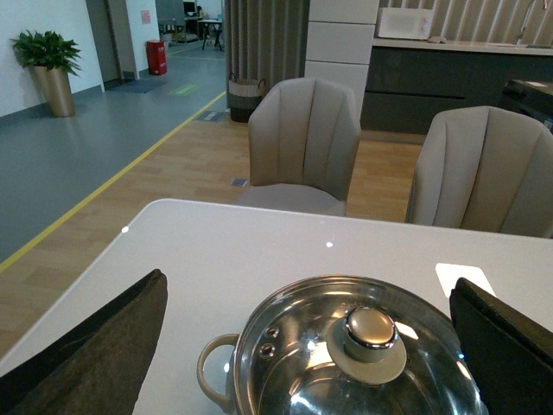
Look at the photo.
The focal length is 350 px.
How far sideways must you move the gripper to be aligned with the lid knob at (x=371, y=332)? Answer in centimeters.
7.0 cm to the right.
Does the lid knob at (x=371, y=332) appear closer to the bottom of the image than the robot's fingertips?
Yes.
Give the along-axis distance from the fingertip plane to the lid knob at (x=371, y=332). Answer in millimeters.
Approx. 120 mm.
